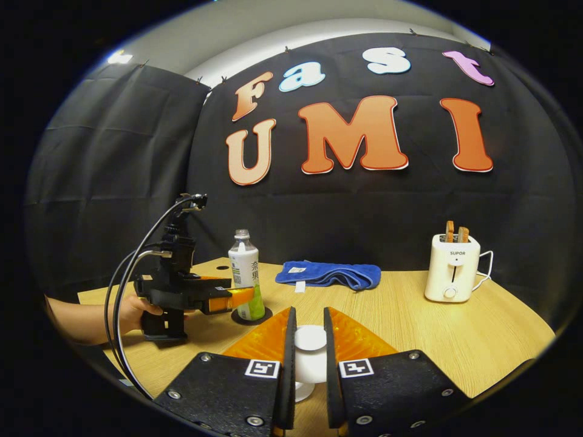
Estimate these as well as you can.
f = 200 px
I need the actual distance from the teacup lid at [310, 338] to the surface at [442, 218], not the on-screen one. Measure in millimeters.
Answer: roughly 552 mm
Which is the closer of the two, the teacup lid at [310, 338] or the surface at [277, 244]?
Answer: the teacup lid at [310, 338]
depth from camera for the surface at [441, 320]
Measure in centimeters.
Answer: roughly 23.8 cm
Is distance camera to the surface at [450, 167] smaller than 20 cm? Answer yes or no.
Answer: no
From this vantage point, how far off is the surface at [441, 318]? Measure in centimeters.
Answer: roughly 24.4 cm
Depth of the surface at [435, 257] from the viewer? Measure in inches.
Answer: roughly 12.8 in
